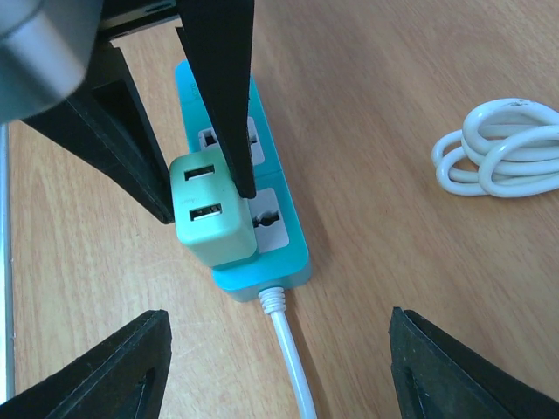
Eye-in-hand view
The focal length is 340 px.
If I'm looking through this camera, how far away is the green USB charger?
~13.2 cm
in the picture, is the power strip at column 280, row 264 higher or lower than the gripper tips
higher
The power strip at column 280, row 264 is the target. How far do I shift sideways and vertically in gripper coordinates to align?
0.1 cm to the right; 2.5 cm down
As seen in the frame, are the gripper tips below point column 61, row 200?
yes
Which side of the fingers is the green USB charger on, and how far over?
2.6 cm to the left
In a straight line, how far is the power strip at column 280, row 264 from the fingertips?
~7.1 cm
